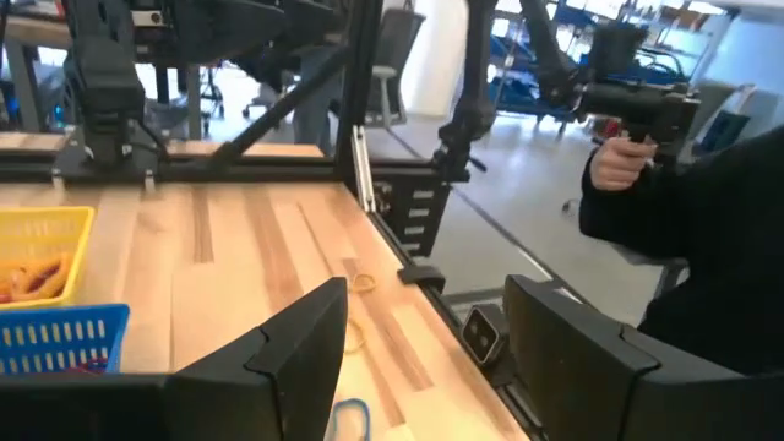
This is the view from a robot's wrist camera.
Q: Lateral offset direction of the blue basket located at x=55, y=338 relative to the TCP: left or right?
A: left
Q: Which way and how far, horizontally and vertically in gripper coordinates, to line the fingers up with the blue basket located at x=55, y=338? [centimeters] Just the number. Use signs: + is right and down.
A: -26.7, 12.7
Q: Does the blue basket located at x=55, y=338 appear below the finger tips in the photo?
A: yes
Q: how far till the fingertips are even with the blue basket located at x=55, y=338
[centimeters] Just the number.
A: 15.2
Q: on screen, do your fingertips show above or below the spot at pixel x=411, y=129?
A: below
